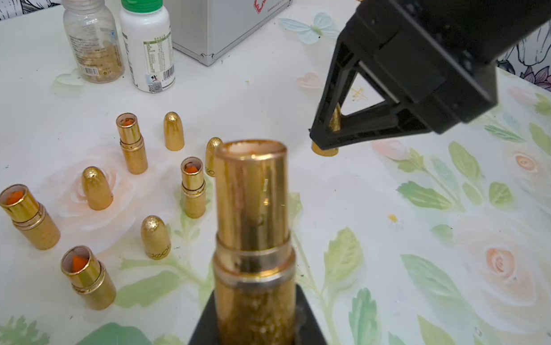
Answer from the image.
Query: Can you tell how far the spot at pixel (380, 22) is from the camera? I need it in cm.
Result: It's roughly 12.3 cm from the lens.
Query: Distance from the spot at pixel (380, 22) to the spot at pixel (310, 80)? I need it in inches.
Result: I'd say 11.6 in.
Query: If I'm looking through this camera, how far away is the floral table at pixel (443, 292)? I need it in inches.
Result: It's about 10.6 in away.
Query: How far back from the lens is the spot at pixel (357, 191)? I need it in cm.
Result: 31.5 cm.
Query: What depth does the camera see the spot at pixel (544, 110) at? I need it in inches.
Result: It's roughly 17.9 in from the lens.
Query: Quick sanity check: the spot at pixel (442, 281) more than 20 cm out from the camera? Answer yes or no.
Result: Yes
